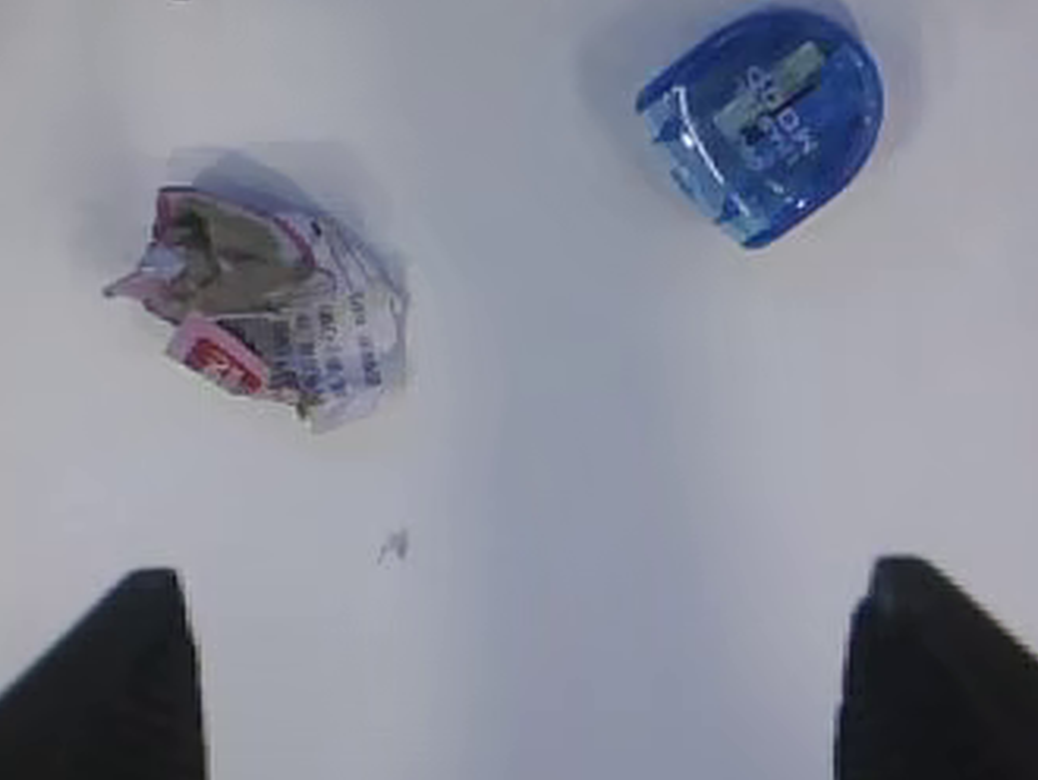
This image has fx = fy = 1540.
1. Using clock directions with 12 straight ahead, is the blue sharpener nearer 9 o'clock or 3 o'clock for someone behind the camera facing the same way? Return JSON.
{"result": "3 o'clock"}
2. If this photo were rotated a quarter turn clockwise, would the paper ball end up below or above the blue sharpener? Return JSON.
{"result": "above"}
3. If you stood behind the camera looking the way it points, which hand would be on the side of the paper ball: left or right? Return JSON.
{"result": "left"}
